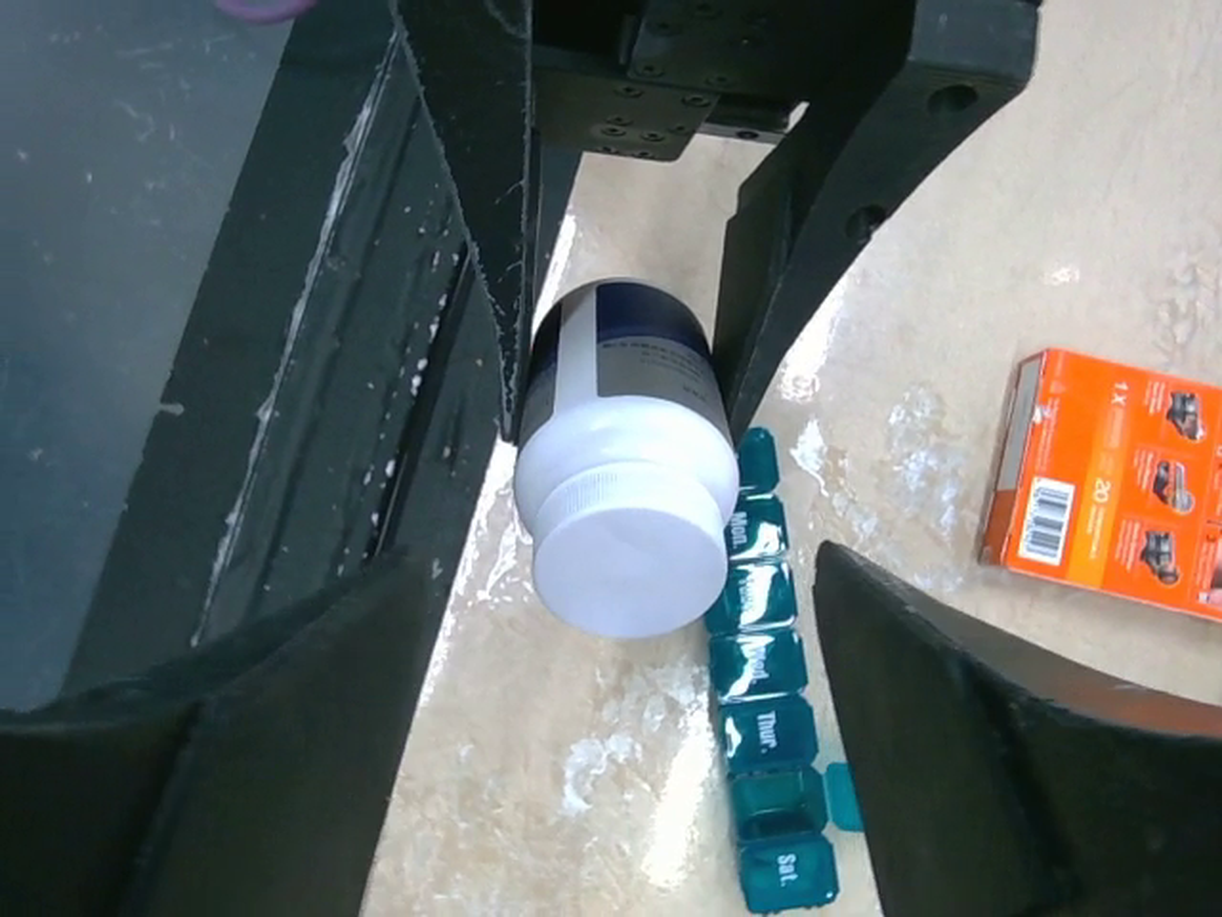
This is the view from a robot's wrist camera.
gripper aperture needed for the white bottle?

4.6 cm.

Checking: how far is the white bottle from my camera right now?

14.2 cm.

